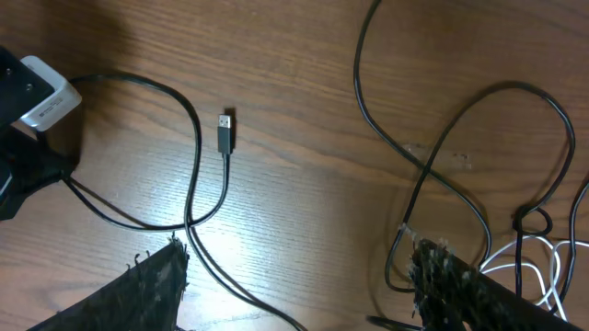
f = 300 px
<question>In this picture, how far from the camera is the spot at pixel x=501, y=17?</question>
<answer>Somewhere near 28.7 cm.</answer>
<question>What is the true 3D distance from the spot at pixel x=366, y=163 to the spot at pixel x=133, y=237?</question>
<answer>My estimate is 27.1 cm.</answer>
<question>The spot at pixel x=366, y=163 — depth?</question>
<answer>I'd estimate 31.9 cm.</answer>
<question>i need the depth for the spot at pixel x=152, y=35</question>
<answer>Its depth is about 28.3 cm.</answer>
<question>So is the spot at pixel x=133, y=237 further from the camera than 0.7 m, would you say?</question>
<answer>nope</answer>
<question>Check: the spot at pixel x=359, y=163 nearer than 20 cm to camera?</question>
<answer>nope</answer>
